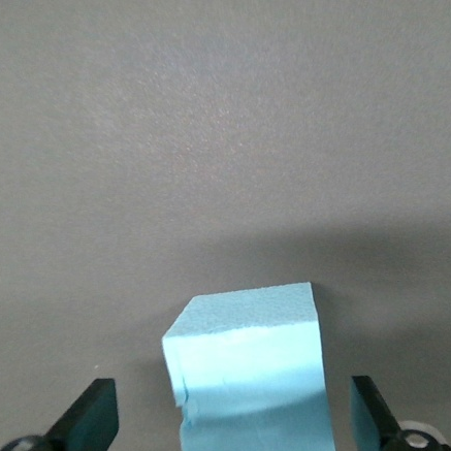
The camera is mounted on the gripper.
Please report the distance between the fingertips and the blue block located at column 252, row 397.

29 mm.

